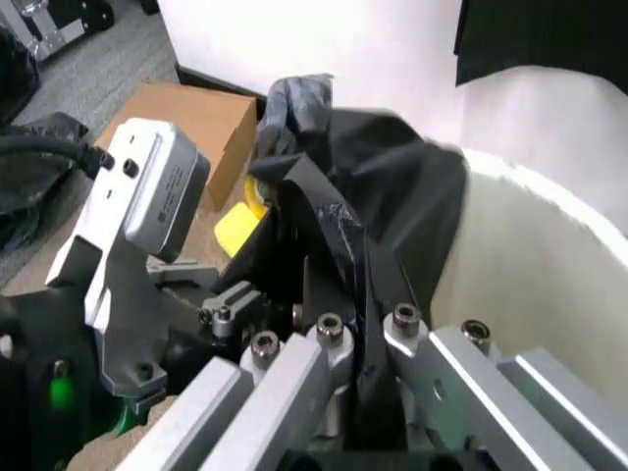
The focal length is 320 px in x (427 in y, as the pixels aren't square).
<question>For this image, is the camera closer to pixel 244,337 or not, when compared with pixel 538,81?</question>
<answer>yes</answer>
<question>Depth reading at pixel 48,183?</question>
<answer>I'd estimate 65.7 centimeters.</answer>
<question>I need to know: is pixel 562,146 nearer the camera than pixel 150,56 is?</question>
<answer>yes</answer>
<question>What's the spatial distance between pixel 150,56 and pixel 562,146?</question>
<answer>Around 101.3 centimeters, point to point.</answer>
